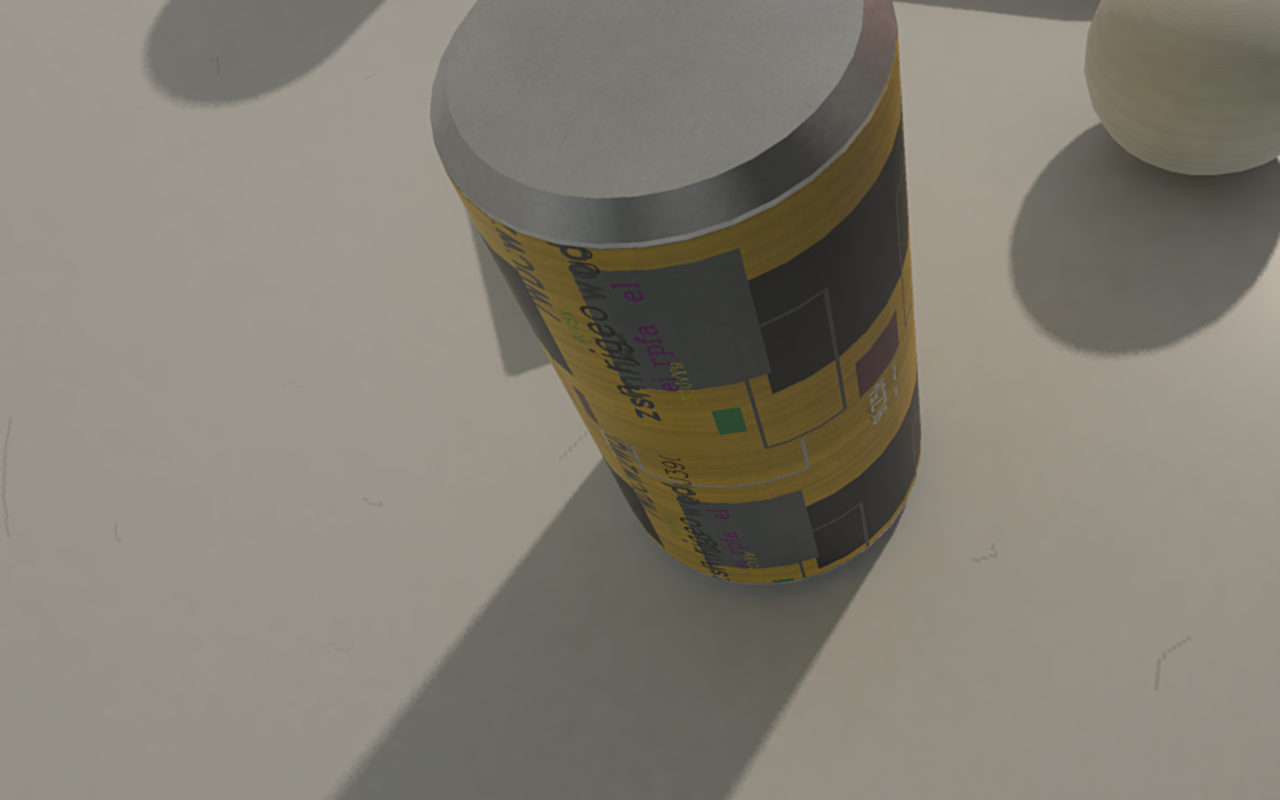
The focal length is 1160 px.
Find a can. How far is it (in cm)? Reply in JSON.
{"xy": [707, 255], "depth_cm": 14.7}
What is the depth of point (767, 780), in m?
0.223
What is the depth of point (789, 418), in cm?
18.4
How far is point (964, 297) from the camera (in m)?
0.268
